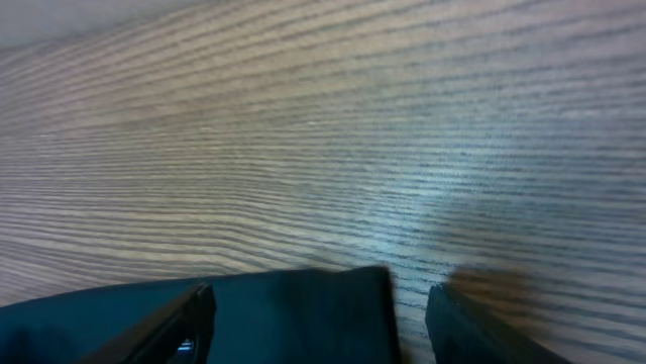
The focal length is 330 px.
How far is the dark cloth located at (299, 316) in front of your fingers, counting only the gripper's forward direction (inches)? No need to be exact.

1 in

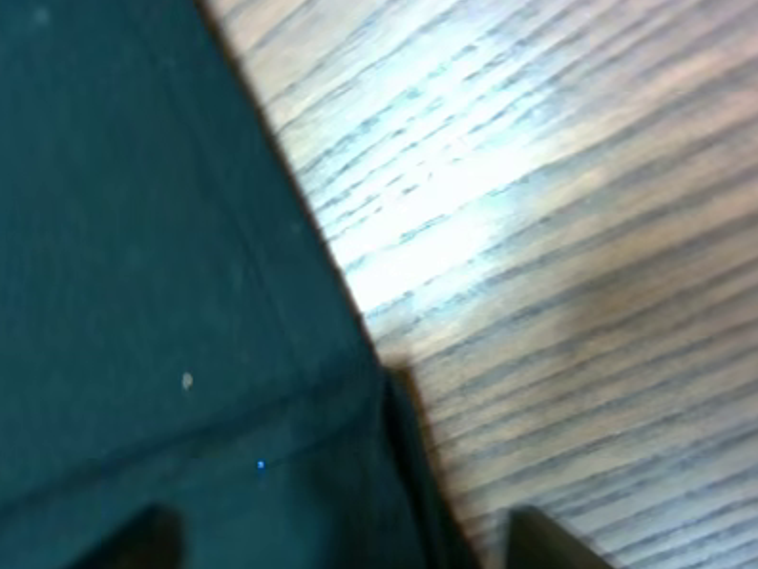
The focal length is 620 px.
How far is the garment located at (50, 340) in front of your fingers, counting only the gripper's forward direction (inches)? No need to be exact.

3 in

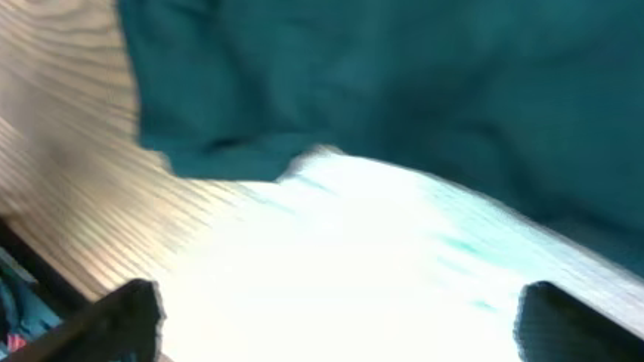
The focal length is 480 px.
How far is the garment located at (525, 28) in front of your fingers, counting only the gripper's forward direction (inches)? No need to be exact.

6 in

